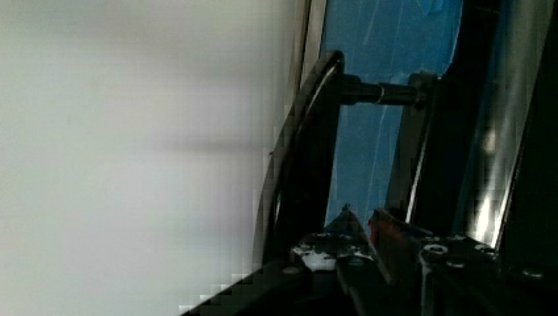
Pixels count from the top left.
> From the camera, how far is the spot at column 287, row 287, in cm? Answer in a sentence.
From where the picture was taken, the spot at column 287, row 287 is about 10.2 centimetres away.
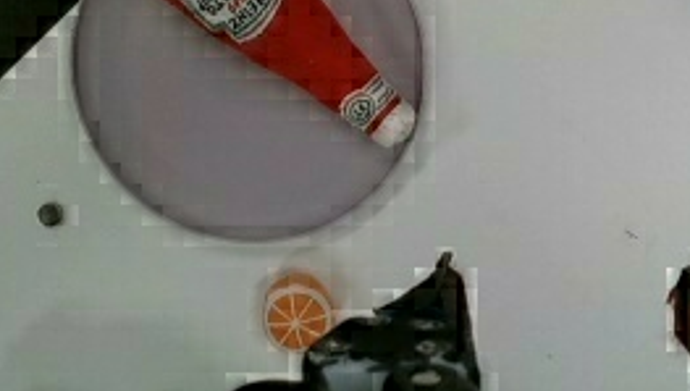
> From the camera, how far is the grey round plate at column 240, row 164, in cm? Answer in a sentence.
From where the picture was taken, the grey round plate at column 240, row 164 is about 49.9 centimetres away.
